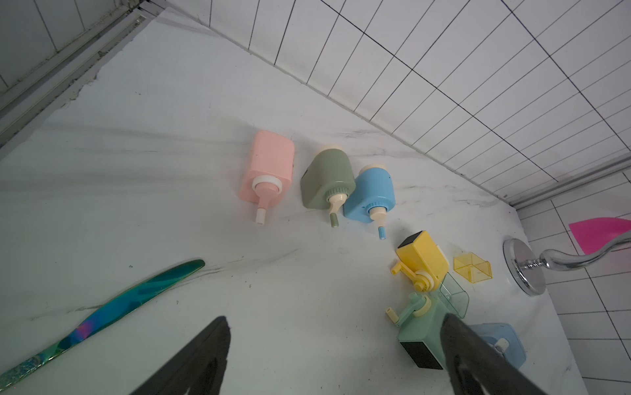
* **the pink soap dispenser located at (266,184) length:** 10.8 centimeters.
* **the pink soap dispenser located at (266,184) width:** 5.3 centimeters.
